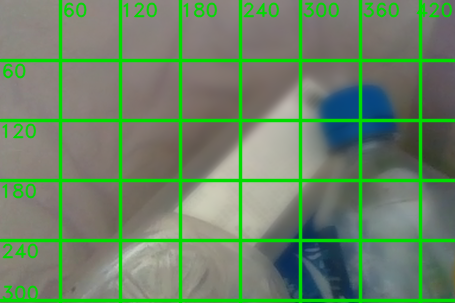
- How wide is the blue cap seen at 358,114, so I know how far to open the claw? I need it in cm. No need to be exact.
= 3
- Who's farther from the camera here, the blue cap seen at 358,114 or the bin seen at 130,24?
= bin
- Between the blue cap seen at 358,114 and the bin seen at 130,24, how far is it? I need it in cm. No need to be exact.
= 11
